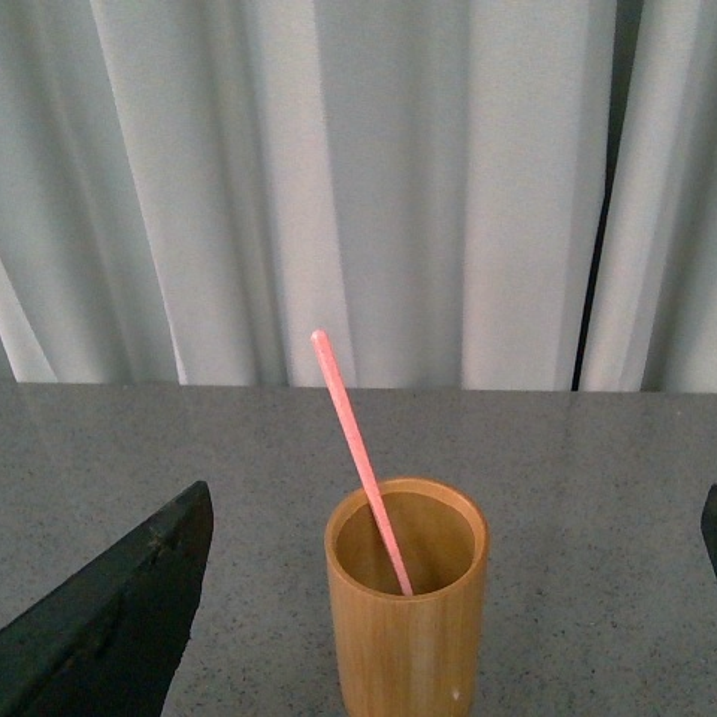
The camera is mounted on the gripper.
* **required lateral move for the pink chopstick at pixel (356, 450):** left
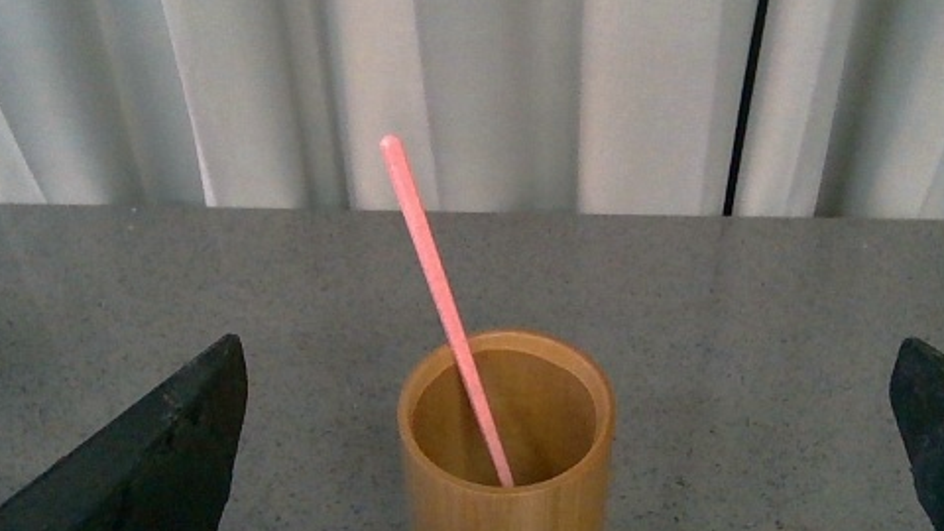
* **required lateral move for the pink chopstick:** left
